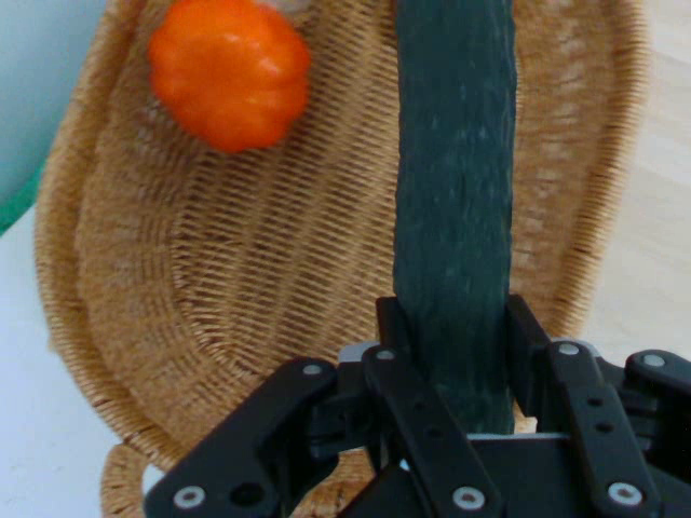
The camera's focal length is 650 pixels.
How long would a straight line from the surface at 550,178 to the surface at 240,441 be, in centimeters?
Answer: 29.4
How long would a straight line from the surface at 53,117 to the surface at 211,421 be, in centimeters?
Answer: 20.4
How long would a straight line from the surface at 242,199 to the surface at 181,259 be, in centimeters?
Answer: 5.0
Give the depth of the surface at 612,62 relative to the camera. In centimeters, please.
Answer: 34.2
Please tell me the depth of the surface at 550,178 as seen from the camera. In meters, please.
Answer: 0.368
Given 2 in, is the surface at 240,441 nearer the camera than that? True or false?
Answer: false
